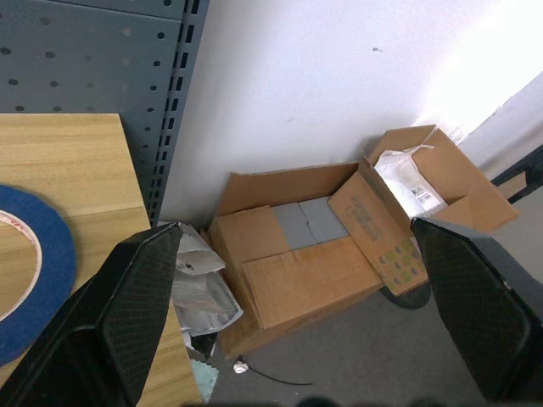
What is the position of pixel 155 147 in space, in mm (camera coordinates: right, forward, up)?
(-153, 459, 77)

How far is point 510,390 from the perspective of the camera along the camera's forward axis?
0.065 meters

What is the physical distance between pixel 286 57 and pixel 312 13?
0.077 meters

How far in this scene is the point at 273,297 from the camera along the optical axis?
2.546 feet

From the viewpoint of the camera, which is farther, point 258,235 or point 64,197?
point 258,235

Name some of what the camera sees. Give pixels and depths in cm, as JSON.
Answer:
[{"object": "blue tape", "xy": [51, 263], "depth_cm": 23.9}]

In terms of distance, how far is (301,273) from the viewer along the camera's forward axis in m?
0.845

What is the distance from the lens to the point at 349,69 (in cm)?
64.0

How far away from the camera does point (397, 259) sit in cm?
88.5

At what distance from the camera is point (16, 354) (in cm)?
20.1

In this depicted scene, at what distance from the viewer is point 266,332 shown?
2.542ft

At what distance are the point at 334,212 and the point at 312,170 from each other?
23.7 cm

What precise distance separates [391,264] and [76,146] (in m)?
0.809

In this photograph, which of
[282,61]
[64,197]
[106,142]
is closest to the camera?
[64,197]

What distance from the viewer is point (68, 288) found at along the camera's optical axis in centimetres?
23.3

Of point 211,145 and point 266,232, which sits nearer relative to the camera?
point 211,145

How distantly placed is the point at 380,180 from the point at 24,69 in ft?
2.568

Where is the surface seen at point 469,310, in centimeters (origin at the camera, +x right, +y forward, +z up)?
(4.6, 7.5, -2.4)
